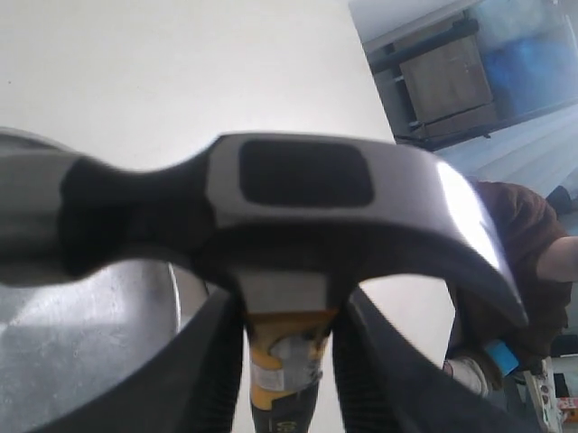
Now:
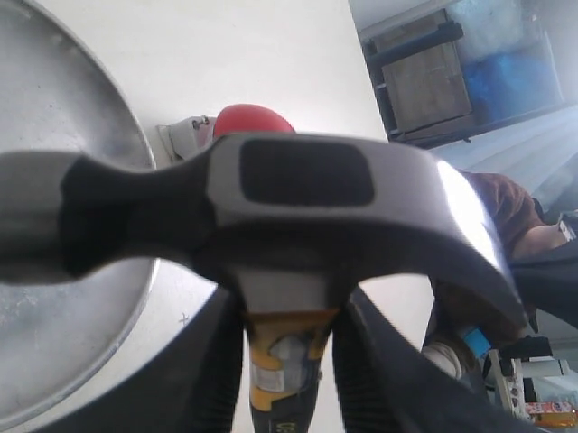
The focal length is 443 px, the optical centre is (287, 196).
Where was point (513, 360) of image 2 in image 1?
[544, 360]
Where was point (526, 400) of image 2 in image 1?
[558, 396]
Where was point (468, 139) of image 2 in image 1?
[488, 135]
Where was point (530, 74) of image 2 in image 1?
[552, 59]
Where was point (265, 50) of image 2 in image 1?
[272, 106]
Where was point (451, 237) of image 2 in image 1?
on the gripper
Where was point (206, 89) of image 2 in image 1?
hidden
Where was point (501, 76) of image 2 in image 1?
[522, 63]
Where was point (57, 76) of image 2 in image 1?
hidden
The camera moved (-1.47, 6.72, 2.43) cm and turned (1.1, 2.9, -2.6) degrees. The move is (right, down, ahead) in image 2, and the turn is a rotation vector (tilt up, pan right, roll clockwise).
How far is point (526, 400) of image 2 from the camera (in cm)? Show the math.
Match in image 1: (558, 396)
Lens distortion: small
Corrected for the turn = (558, 396) rotated by (-1.1, -2.9, 2.6) degrees = (521, 412)
Shift in y = 412 - 400 = 12 px
Pixels from centre = 412 - 196 = 216 px
Depth = (focal length × move down - pixels from centre × move ahead) / shift = (443 × 6.72 - 216 × 2.43) / 12 = (2976.96 - 524.88) / 12 = 2452.08 / 12 = 204.3 cm
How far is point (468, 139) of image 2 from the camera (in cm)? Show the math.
Match in image 1: (488, 135)
Lens distortion: small
Corrected for the turn = (488, 135) rotated by (-1.1, -2.9, 2.6) degrees = (463, 153)
Shift in y = 153 - 139 = 14 px
Pixels from centre = 153 - 196 = -43 px
Depth = (focal length × move down - pixels from centre × move ahead) / shift = (443 × 6.72 - (-43) × 2.43) / 14 = (2976.96 - (-104.49)) / 14 = 3081.45 / 14 = 220.1 cm
